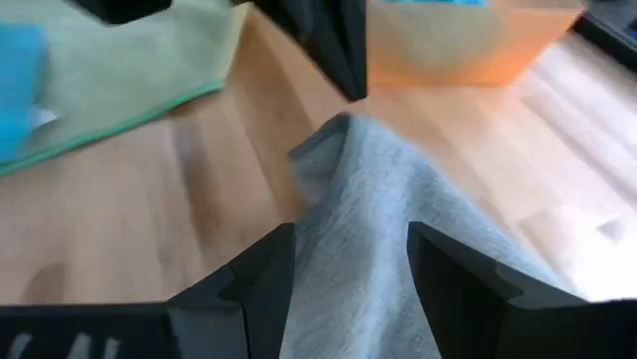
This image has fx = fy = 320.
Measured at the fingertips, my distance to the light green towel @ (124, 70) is 8.2 in.
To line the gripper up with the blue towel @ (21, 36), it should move 8.2 in to the left and 2.8 in up.
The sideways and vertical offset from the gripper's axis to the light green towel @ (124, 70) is 5.9 in to the left and 1.9 in up.
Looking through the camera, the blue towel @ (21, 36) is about 8.2 in away.
